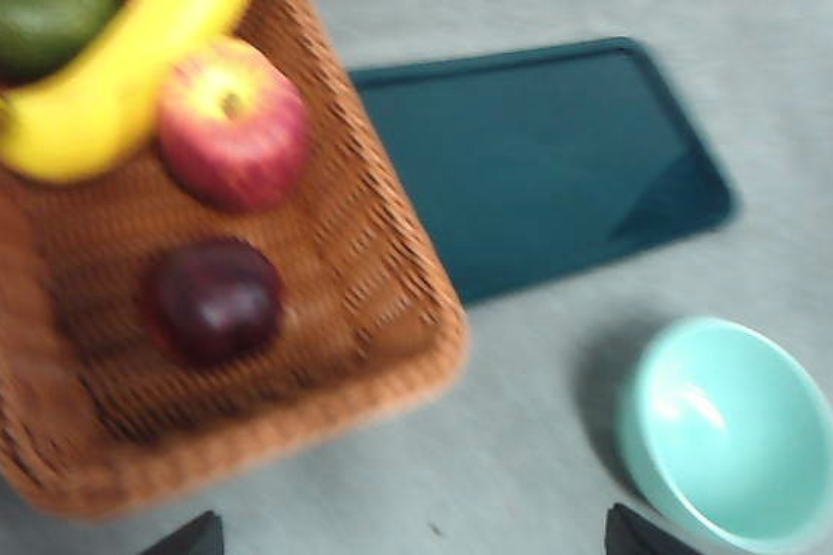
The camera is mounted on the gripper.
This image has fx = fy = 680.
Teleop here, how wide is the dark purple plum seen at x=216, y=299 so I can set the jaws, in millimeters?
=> 53 mm
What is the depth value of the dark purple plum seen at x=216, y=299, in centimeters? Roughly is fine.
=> 28 cm
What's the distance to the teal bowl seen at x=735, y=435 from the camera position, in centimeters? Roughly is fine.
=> 42 cm
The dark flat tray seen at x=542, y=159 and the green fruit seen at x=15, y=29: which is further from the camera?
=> the dark flat tray
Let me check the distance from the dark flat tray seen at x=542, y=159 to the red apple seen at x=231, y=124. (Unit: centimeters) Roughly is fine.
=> 22 cm
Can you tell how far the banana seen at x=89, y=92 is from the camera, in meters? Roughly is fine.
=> 0.31 m
